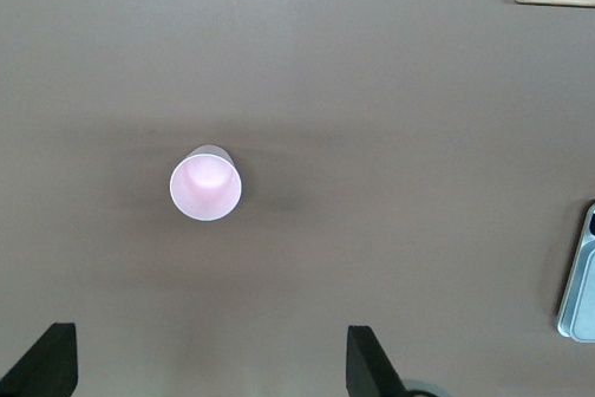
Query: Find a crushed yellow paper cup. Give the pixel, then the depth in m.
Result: I can't answer that: there isn't a crushed yellow paper cup in the photo.
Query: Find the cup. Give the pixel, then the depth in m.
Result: 207,186, 0.549m
